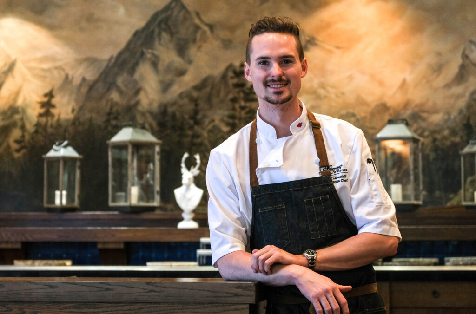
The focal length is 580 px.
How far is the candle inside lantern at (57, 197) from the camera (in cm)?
532.8
